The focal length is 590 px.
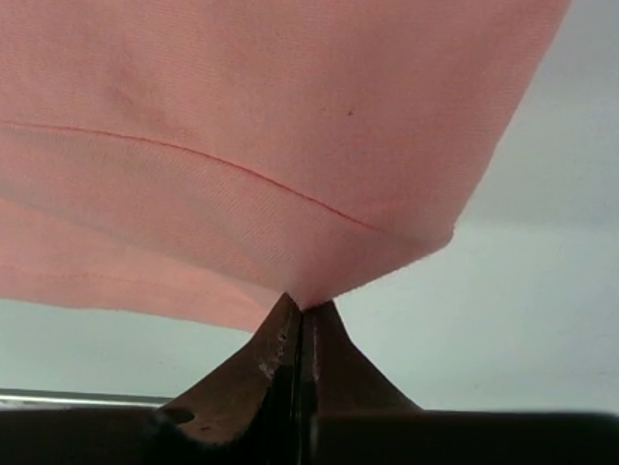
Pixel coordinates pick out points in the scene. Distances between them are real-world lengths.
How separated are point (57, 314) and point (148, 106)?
0.438 feet

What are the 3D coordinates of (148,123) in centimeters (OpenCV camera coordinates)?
(-4.9, -3.3, 18.1)

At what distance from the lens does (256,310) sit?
10.19 inches

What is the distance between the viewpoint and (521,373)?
309 millimetres

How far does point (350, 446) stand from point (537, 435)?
0.42 inches

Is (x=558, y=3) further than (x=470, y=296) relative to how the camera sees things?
No

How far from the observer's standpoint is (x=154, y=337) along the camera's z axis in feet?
0.93

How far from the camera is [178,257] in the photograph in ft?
0.75

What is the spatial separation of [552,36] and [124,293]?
190 millimetres

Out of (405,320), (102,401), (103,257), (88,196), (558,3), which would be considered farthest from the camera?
(102,401)

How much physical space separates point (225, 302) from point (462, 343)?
0.12m

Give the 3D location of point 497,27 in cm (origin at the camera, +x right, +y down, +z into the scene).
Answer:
(5.1, -5.6, 15.7)

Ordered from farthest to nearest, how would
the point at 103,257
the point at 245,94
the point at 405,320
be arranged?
the point at 405,320 > the point at 103,257 > the point at 245,94

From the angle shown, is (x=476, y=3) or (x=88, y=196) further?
(x=88, y=196)

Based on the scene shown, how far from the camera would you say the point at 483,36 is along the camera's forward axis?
15.9 centimetres

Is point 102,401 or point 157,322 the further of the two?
point 102,401

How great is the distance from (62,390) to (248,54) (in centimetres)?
24.3

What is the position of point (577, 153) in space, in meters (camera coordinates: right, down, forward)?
(0.088, -0.026, 0.190)

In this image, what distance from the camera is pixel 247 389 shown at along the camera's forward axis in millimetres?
86

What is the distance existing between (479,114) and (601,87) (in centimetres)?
3.6

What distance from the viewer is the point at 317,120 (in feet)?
0.58

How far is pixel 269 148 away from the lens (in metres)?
0.18

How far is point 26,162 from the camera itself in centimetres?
19.3
